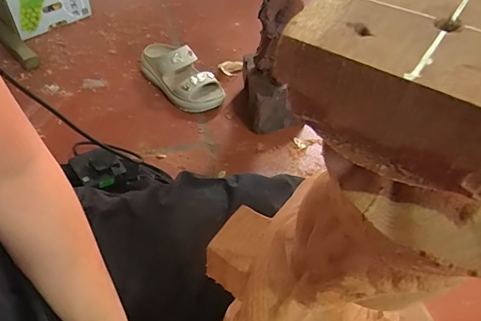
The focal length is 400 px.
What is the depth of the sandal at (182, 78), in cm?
91.8
